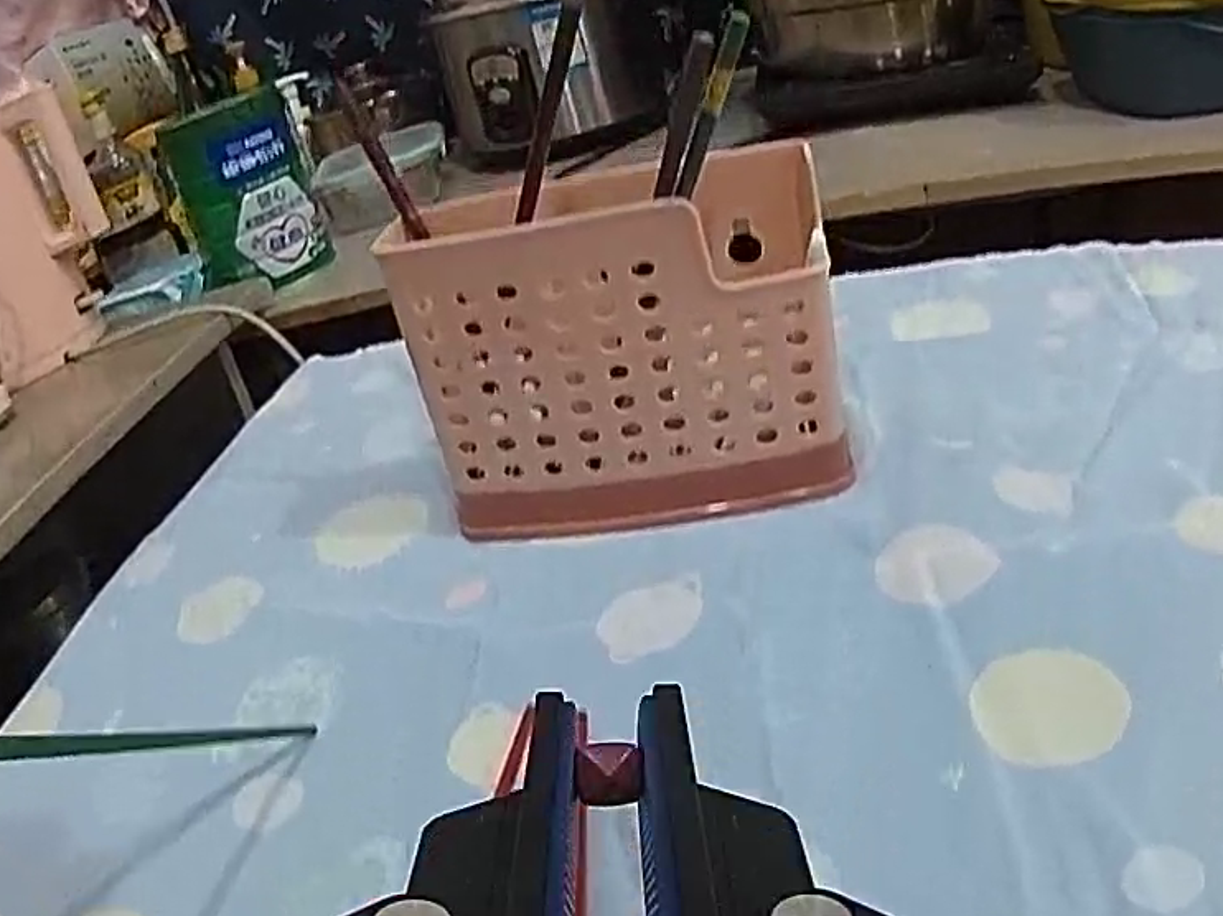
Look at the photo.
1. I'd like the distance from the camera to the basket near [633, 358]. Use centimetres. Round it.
42 cm
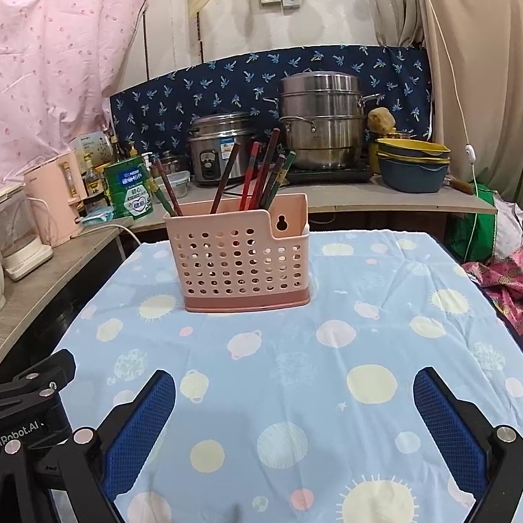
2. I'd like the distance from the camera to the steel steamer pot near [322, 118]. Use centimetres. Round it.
76 cm
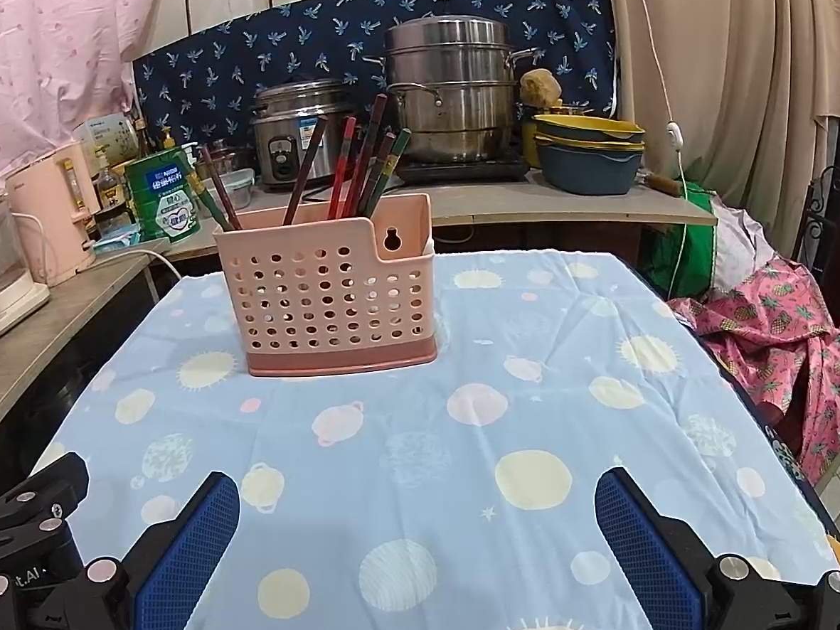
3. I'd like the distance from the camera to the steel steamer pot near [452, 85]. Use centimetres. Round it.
75 cm
